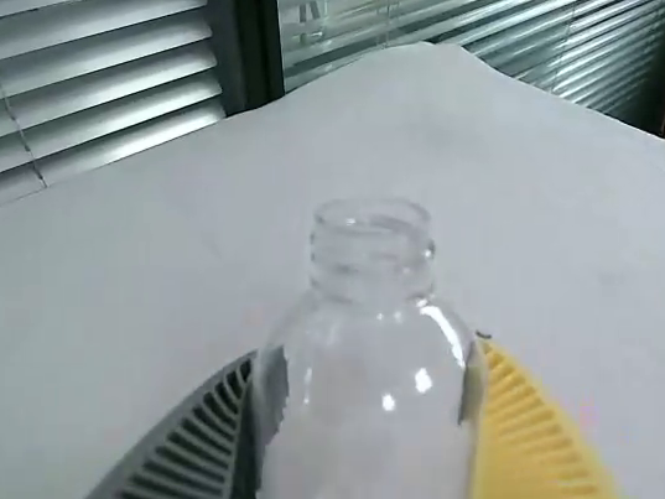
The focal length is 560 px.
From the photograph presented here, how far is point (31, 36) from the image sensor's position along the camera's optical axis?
32.6 centimetres

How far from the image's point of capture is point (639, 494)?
214mm

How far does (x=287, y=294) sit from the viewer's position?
0.958 ft

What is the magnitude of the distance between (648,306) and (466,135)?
176 mm

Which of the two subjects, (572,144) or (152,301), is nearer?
(152,301)

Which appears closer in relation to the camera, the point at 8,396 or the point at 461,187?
the point at 8,396

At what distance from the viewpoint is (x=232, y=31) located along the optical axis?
0.39 metres

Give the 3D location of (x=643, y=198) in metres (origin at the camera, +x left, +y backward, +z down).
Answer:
(-0.193, -0.346, -0.032)

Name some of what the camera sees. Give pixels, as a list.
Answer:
- clear uncapped bottle (367, 384)

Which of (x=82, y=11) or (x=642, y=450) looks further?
(x=82, y=11)

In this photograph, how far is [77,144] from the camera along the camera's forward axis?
0.37 metres

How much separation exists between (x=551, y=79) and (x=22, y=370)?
684mm

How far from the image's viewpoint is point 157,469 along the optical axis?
0.08 meters

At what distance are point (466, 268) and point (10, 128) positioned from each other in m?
0.28

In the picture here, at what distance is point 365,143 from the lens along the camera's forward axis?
395 millimetres

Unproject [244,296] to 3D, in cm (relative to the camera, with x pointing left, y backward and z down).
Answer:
(4.6, -29.1, 2.4)

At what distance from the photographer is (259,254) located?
314 millimetres

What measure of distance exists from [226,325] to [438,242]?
0.420ft
